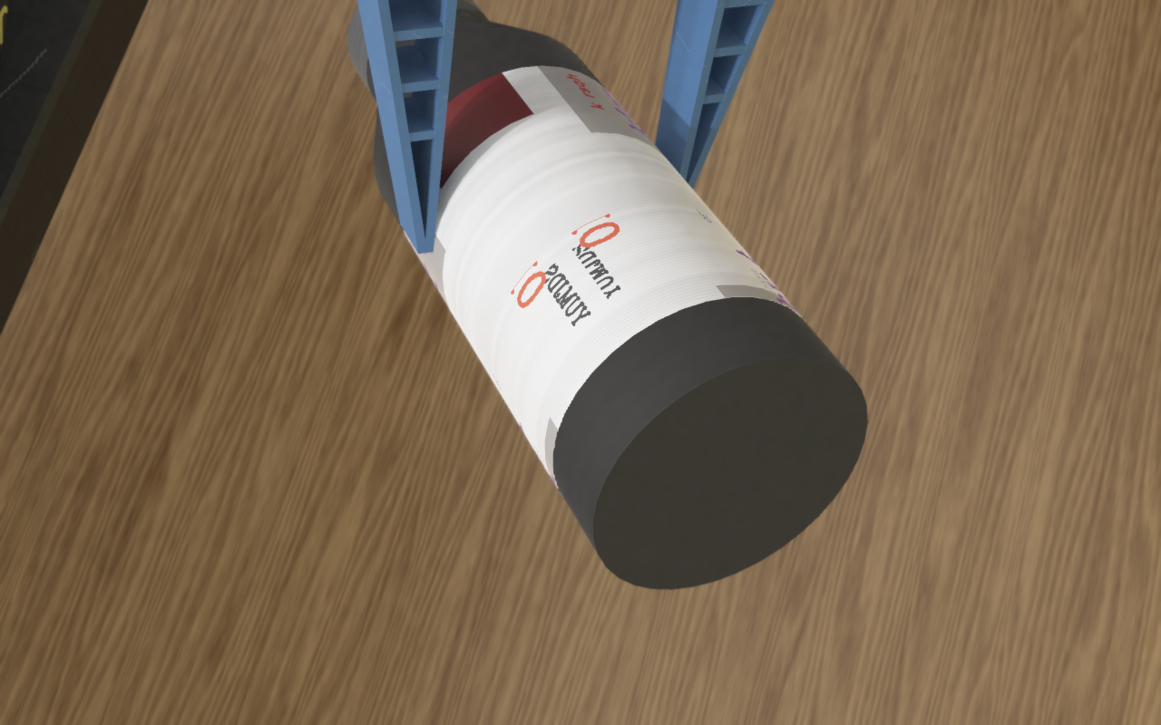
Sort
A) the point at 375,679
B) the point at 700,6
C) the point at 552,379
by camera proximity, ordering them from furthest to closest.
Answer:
the point at 375,679
the point at 700,6
the point at 552,379

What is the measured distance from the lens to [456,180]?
0.884 ft

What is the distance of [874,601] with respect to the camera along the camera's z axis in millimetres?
1306

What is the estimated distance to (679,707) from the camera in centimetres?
127.3

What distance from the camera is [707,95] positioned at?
0.278 metres

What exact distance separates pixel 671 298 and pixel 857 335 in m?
1.169

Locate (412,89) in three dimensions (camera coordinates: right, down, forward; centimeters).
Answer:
(-2.8, -4.5, 25.0)

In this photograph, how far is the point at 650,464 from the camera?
0.227m

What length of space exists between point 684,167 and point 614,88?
1.176 metres

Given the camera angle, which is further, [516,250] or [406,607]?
[406,607]

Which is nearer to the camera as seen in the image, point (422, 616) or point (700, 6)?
point (700, 6)

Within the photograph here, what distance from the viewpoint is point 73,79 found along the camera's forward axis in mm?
396

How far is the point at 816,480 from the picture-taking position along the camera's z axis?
24.9cm

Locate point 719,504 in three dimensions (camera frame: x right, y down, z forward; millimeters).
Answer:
(22, 22, 241)

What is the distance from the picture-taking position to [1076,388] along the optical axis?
1.371 metres

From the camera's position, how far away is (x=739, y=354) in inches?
8.81

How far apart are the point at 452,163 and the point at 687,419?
7.5cm

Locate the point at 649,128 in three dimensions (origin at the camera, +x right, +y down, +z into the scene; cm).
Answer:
(6.5, -22.0, 143.1)

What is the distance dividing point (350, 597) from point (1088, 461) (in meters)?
0.657

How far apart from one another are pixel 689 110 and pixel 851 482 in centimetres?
108.9

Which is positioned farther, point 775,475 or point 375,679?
point 375,679

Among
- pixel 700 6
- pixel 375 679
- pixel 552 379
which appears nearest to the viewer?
pixel 552 379

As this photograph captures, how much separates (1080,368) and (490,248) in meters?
1.213
